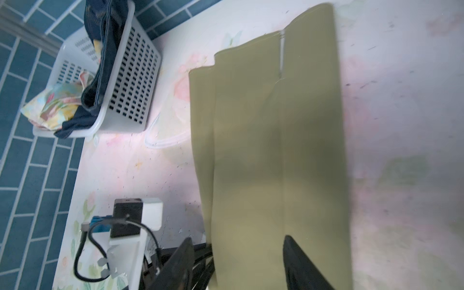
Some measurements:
If you stood opposite the camera facing the lens, which side is the white basket at (x=123, y=115) on, left or right? Answer: right
With columns numbered from the right edge, is the column shift that would bring the white basket at (x=123, y=115) to the centre negative or positive? Answer: negative
